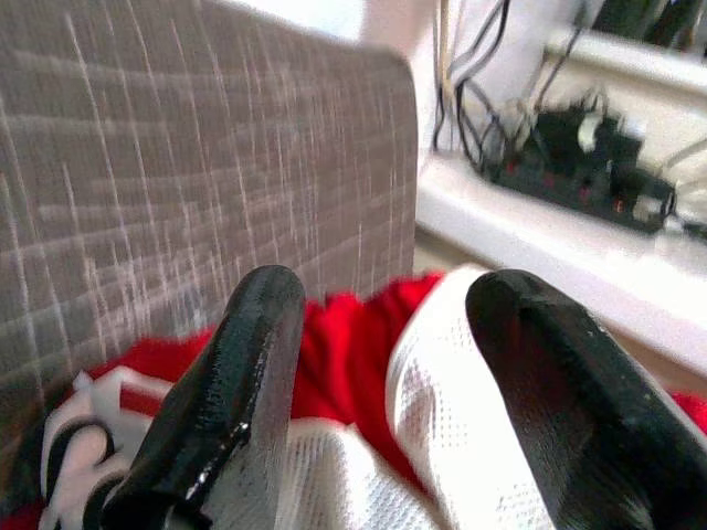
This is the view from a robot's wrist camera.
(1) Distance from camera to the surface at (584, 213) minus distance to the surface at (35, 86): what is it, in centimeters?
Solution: The distance from the camera to the surface at (584, 213) exceeds that to the surface at (35, 86) by 40.2 centimetres.
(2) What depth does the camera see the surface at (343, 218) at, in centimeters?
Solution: The surface at (343, 218) lies at roughly 27.9 centimetres from the camera.
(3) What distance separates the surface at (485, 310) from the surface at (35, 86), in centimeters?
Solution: The surface at (485, 310) and the surface at (35, 86) sit about 14.5 centimetres from each other.
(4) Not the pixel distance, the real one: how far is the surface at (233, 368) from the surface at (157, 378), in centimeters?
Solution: The real-world distance between the surface at (233, 368) and the surface at (157, 378) is approximately 11.8 centimetres.
